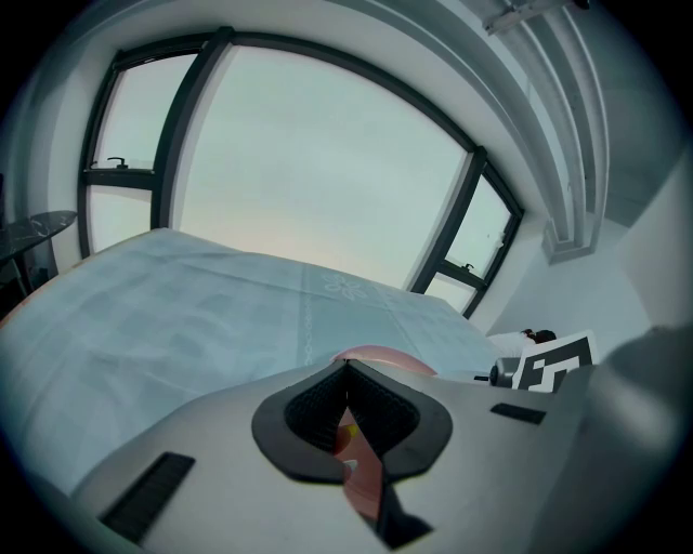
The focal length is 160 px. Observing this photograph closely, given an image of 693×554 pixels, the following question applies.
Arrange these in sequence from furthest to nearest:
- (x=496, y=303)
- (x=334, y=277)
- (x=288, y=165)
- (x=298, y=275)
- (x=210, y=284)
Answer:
(x=496, y=303) > (x=288, y=165) > (x=334, y=277) > (x=298, y=275) > (x=210, y=284)

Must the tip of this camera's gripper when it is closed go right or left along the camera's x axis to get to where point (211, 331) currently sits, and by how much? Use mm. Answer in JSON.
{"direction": "left", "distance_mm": 216}

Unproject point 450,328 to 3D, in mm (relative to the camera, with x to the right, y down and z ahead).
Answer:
(392, 193, 541)

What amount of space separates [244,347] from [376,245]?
883mm

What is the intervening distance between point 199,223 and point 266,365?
929mm

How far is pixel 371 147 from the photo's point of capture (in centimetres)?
71.6

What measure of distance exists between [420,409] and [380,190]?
37.57 inches

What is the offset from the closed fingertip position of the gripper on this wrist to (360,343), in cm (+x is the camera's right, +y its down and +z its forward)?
(1.9, 8.1, 20.6)

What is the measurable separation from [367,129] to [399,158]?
0.759 feet

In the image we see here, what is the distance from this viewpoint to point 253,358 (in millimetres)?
200

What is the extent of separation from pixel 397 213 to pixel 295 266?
69.5 centimetres

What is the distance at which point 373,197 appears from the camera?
838 mm

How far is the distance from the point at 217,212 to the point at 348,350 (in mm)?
926

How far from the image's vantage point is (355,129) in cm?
65.9

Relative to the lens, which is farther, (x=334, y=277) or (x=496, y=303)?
(x=496, y=303)

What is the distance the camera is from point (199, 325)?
20.0 centimetres

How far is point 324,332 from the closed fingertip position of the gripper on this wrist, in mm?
212

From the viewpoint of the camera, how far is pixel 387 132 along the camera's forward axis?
0.691m

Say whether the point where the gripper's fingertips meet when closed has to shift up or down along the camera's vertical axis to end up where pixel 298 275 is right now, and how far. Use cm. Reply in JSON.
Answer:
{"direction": "up", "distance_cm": 5.9}

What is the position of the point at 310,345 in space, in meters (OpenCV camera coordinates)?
(-0.063, 0.118, 0.265)

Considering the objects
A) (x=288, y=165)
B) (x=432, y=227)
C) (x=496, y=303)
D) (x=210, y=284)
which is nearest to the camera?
(x=210, y=284)

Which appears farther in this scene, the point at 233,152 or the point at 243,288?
the point at 233,152

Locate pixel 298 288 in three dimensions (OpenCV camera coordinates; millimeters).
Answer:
(-128, 29, 422)

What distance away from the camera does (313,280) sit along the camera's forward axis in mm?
495

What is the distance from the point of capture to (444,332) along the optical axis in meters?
0.488

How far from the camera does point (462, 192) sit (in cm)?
85.6

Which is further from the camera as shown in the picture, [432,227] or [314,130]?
[432,227]
